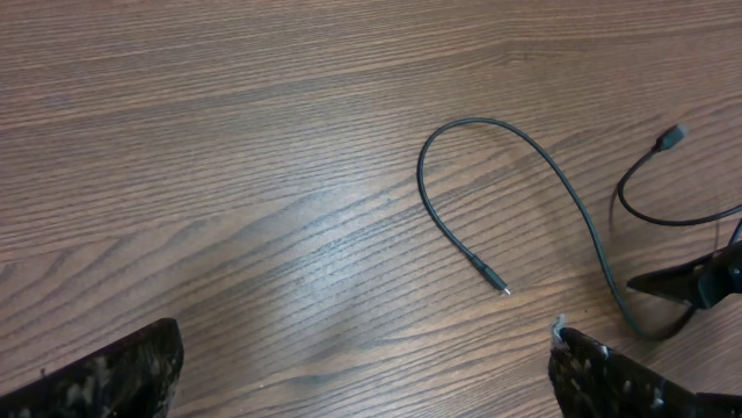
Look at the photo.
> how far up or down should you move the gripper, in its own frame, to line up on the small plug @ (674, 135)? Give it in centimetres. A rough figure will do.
The gripper should go 3 cm down.
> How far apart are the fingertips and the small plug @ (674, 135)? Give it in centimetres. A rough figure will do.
The small plug @ (674, 135) is 44 cm away.
